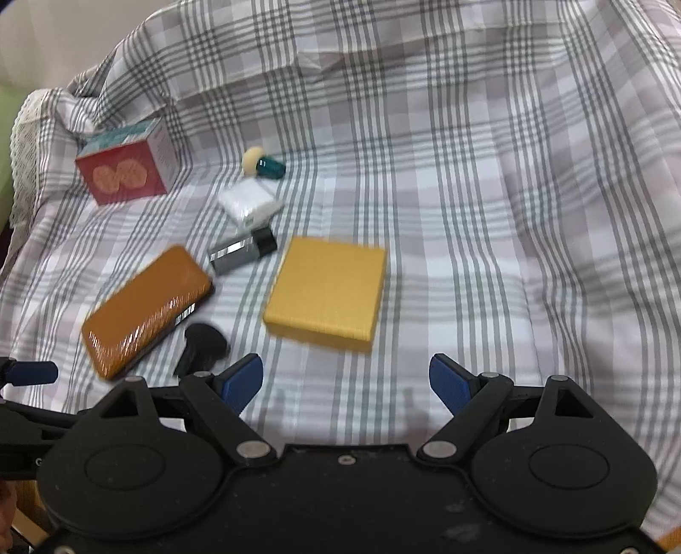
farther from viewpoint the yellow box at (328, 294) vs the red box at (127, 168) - The red box
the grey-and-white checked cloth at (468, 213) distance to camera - 33 centimeters
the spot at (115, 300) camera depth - 26 centimeters
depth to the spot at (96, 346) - 23 centimeters
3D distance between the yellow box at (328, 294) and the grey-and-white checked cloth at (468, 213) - 19 centimeters
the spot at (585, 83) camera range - 21 centimeters
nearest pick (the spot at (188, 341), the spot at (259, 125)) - The spot at (188, 341)
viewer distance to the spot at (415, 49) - 27 centimeters
